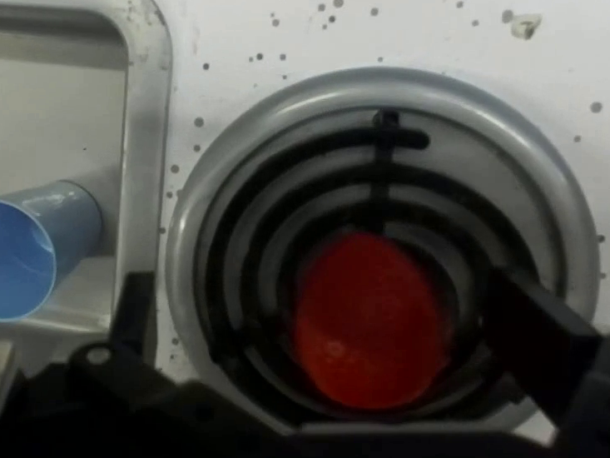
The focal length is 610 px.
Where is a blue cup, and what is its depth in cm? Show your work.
Location: (20, 236)
Edge pixels: (9, 194), (37, 308)
Size in pixels = √((37 − 9)² + (308 − 194)²) = 117 px
Real size ≈ 4.6 cm
Depth = focal length × real size ÷ size in pixels = 610 × 4.6 ÷ 117 = 24.0 cm
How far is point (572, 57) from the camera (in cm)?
18.6
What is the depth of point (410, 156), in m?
0.197
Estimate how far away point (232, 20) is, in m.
0.200
